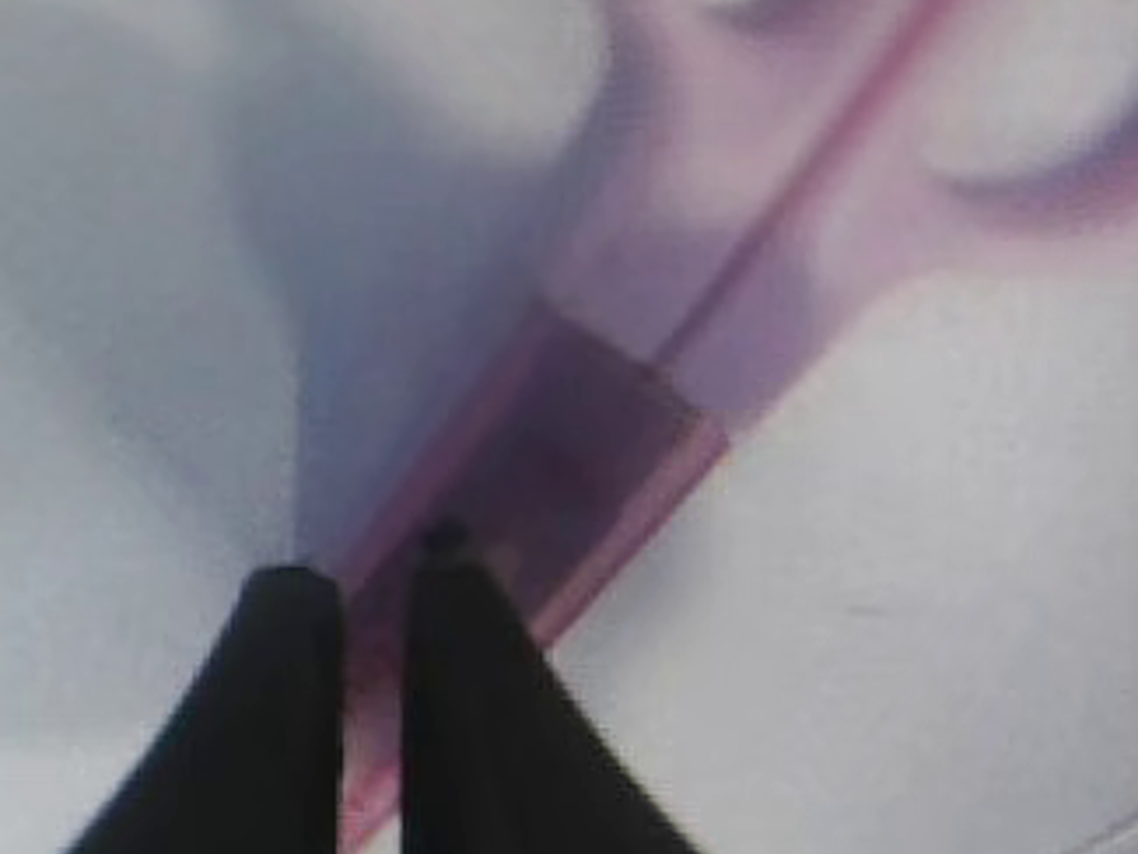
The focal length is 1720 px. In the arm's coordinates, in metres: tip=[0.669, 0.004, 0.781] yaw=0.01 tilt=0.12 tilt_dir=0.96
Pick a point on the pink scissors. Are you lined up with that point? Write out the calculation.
Pink scissors: pixel (807, 162)
Where the gripper would land: (355, 593)
Error right in the image ~ 0.033 m
Error up in the image ~ 0.035 m
Image right, in the arm's axes = (cos(yaw), sin(yaw)) = (cos(0.01), sin(0.01)) = (1.000, 0.010)
Image up, in the arm's axes = (-sin(yaw), cos(yaw)) = (-0.010, 1.000)
Move = error right * image right + error up * image up = 0.033 * (1.000, 0.010) + 0.035 * (-0.010, 1.000) = (0.033, 0.035) m
Goal = tip + move = (0.669, 0.004) + (0.033, 0.035) = (0.702, 0.039) m
Distance to move = sqrt(0.033**2 + 0.035**2) = 0.048 m
Lined up (within 0.02 m)? 0.048 >= 0.02, so no
